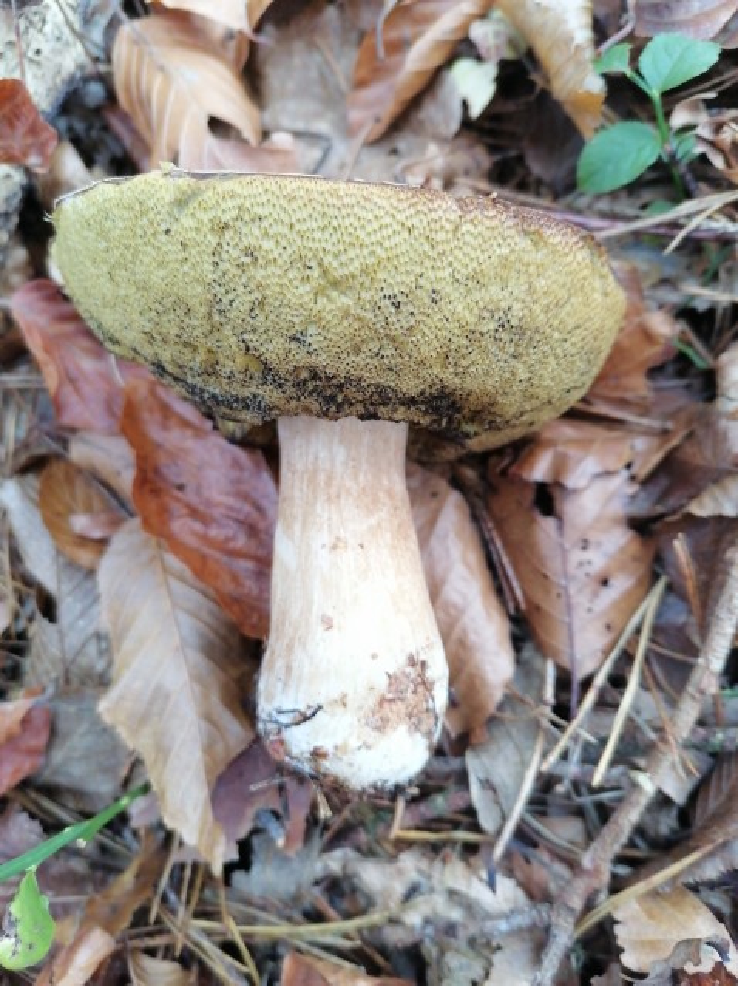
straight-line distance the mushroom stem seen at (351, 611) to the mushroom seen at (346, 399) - 4.4 centimetres
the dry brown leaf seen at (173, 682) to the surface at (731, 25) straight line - 19.6 centimetres
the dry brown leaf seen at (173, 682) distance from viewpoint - 23.5 centimetres
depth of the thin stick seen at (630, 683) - 24.1 centimetres
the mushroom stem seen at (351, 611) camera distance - 21.7 centimetres
